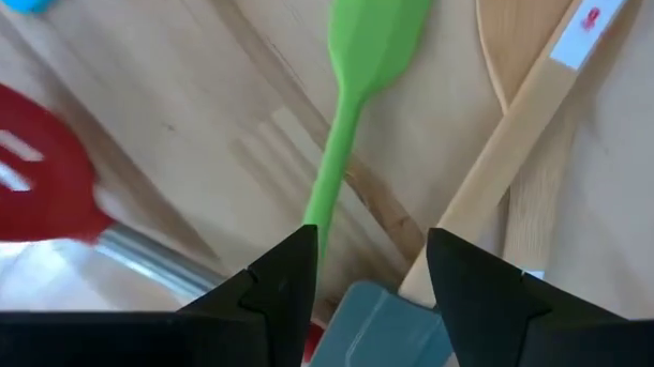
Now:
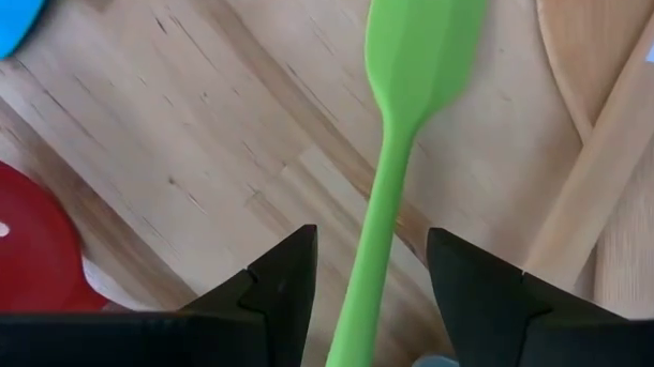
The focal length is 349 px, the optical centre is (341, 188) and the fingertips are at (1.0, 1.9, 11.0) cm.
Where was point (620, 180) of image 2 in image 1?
[520, 150]
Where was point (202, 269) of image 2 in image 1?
[192, 201]
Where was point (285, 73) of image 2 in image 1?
[263, 42]
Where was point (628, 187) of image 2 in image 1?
[530, 158]
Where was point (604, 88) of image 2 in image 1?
[521, 74]
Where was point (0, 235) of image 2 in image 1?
[35, 160]
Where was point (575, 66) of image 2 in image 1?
[500, 56]
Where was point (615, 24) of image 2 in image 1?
[535, 23]
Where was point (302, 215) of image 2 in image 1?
[272, 161]
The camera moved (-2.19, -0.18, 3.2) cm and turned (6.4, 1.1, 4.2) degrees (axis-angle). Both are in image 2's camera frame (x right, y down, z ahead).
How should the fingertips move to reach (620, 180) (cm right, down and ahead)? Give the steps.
Same point in image 1: (520, 150)
Lens distortion: small
Without the rotation = (520, 150) rotated by (-6.4, -1.1, -4.2) degrees = (508, 177)
Shift in x = 508 - 620 = -112 px
Pixels from centre = 508 - 341 = 167 px
Depth = (focal length × move right - pixels from centre × move ahead) / shift = (349 × (-2.19) - 167 × 3.2) / (-112) = (-764.31 - 534.4) / (-112) = -1298.71 / (-112) = 11.6 cm
Right of the camera = (x - centre x) × depth / focal length = (620 - 341) × 11.6 / 349 = 9.3 cm
Down from the camera = (y - centre y) × depth / focal length = (180 - 188) × 11.6 / 349 = -0.3 cm
From the fingertips = (right, down, depth) - fingertips = (9.3, -0.3, 11.6) - (1.0, 1.9, 11.0) = (8.3, -2.2, 0.6) cm
Is that point where the fingertips would close? no
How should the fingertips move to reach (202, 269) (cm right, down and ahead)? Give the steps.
Same point in image 1: (192, 201)
Lens distortion: small
Without the rotation = (192, 201) rotated by (-6.4, -1.1, -4.2) degrees = (185, 252)
Shift in x = 185 - 202 = -17 px
Pixels from centre = 185 - 341 = -156 px
Depth = (focal length × move right - pixels from centre × move ahead) / shift = (349 × (-2.19) - (-156) × 3.2) / (-17) = (-764.31 - (-499.2)) / (-17) = -265.11 / (-17) = 15.6 cm
Right of the camera = (x - centre x) × depth / focal length = (202 - 341) × 15.6 / 349 = -6.2 cm
Down from the camera = (y - centre y) × depth / focal length = (269 - 188) × 15.6 / 349 = 3.6 cm
From the fingertips = (right, down, depth) - fingertips = (-6.2, 3.6, 15.6) - (1.0, 1.9, 11.0) = (-7.2, 1.7, 4.6) cm
Is that point where the fingertips would close? no
